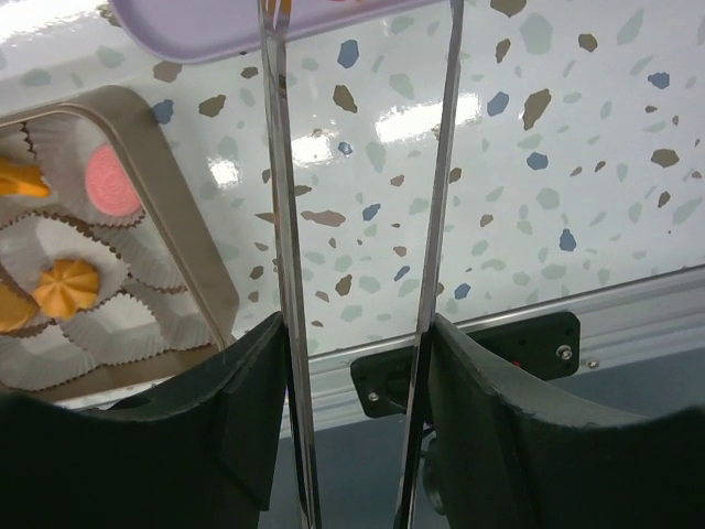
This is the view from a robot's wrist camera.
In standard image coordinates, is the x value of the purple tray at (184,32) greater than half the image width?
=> No.
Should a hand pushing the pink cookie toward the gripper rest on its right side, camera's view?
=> No.
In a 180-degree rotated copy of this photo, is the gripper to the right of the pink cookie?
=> No.
